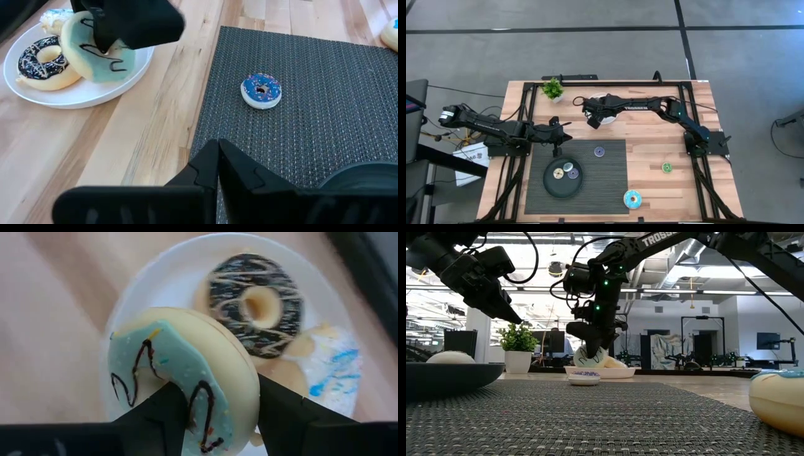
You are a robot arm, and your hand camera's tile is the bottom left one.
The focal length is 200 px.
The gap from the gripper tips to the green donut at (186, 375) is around 3.5 cm.
